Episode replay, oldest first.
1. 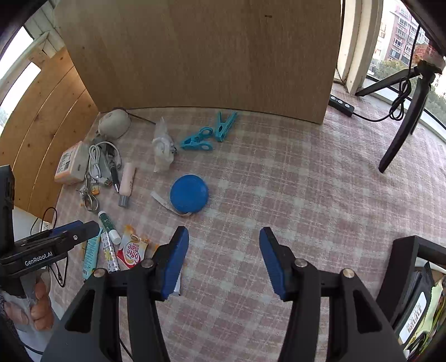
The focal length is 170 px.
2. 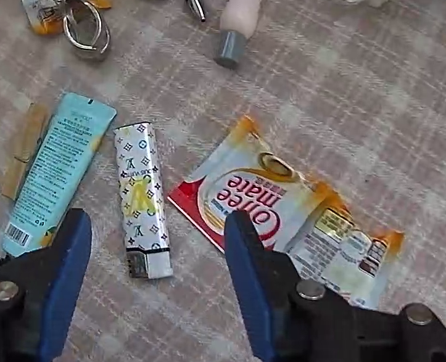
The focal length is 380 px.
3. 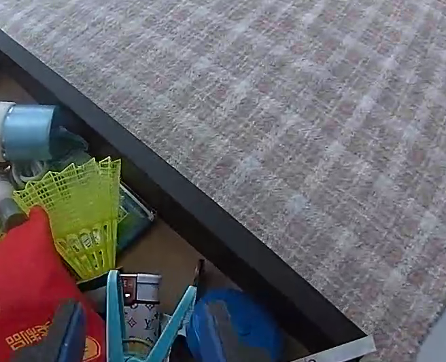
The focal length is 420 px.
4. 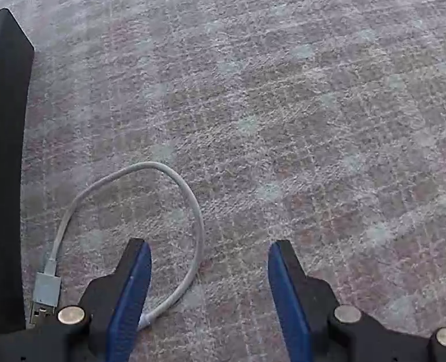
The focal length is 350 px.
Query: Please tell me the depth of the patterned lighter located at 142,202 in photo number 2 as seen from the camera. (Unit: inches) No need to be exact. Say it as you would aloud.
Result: seven inches
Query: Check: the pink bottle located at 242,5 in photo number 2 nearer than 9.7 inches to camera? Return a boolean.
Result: true
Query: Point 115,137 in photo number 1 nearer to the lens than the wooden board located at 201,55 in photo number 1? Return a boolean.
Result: false
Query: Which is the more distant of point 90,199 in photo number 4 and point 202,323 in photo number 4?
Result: point 90,199 in photo number 4
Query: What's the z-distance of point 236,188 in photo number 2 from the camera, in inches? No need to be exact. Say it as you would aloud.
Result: seven inches
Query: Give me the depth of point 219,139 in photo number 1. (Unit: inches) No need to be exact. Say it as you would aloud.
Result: nine inches
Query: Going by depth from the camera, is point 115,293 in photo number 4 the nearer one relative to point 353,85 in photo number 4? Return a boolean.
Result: true
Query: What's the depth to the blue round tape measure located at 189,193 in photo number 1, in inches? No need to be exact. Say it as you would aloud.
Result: eight inches
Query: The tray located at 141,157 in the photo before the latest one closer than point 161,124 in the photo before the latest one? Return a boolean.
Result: true
